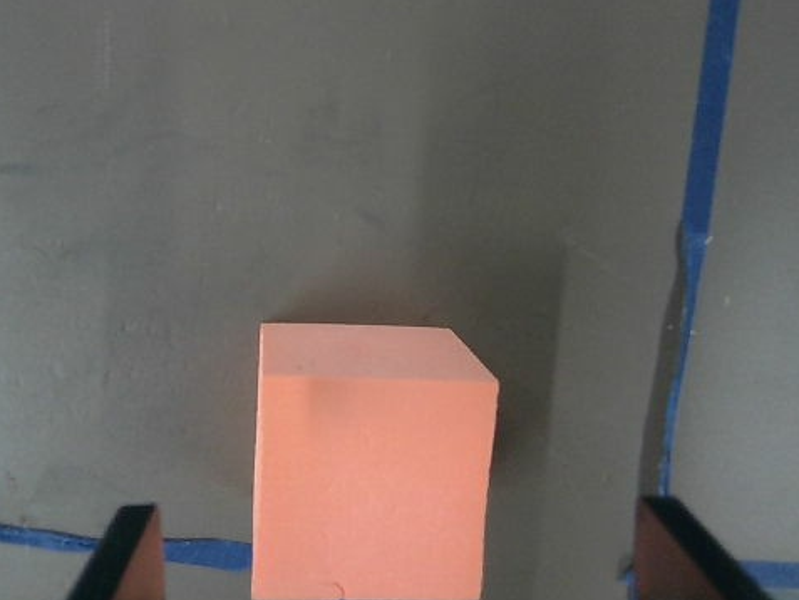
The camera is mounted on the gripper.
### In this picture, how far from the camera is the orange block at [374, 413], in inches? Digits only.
7.7

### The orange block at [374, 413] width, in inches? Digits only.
2.3

